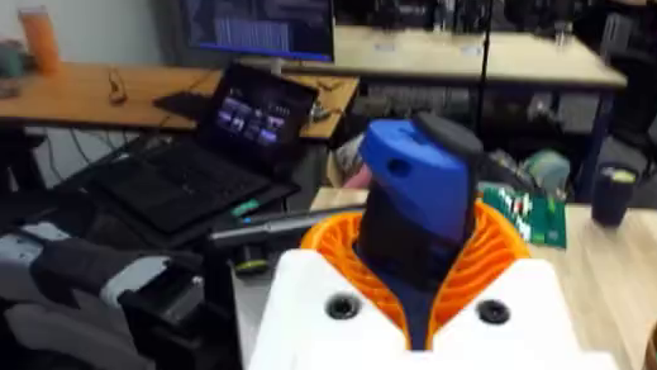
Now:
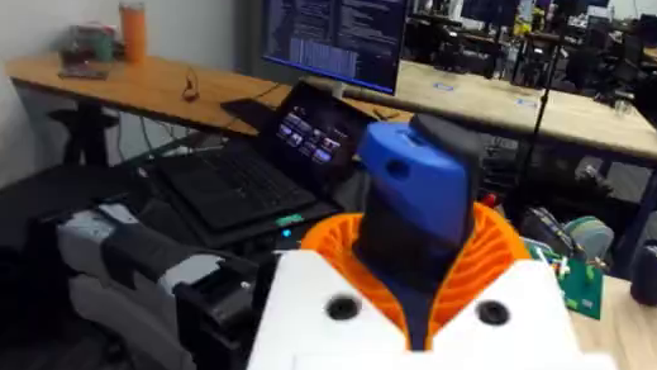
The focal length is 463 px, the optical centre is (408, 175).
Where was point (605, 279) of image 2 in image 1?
[567, 210]
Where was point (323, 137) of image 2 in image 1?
[265, 117]
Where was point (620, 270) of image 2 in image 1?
[580, 196]
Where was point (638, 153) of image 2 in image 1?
[584, 83]
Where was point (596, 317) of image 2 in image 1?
[563, 246]
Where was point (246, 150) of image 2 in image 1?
[186, 145]
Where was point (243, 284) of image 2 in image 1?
[195, 280]
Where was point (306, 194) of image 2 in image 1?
[258, 179]
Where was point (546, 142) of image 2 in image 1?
[494, 86]
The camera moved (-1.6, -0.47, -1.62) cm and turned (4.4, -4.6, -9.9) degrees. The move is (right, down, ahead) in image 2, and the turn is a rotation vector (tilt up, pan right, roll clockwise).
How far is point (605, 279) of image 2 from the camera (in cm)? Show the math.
In image 1: (567, 210)
Lens distortion: small
With the camera's turn undone = (567, 210) rotated by (-4.4, 4.6, 9.9) degrees = (600, 279)
Shift in x = 600 − 605 = -5 px, too small to triangulate
Depth ≈ 87.5 cm
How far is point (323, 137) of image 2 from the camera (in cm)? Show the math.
In image 1: (265, 117)
Lens distortion: small
With the camera's turn undone = (265, 117) rotated by (-4.4, 4.6, 9.9) degrees = (314, 134)
Shift in x = 314 − 323 = -9 px, too small to triangulate
Depth ≈ 105.1 cm
